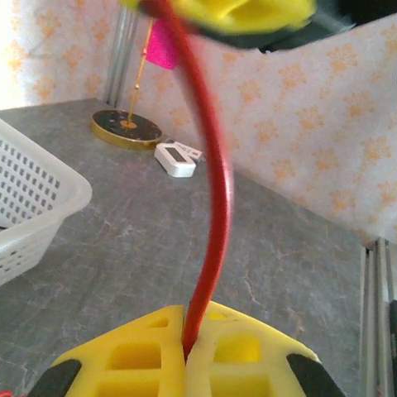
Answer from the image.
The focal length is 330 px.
Order pixel column 295, row 319 and pixel column 347, row 26 by distance to the camera: which is closest? Answer: pixel column 347, row 26
Order pixel column 179, row 266 and pixel column 88, row 326 by distance to the camera: which is closest? Answer: pixel column 88, row 326
Order pixel column 243, row 325 and pixel column 357, row 71 by distance to the camera: which is closest? Answer: pixel column 243, row 325
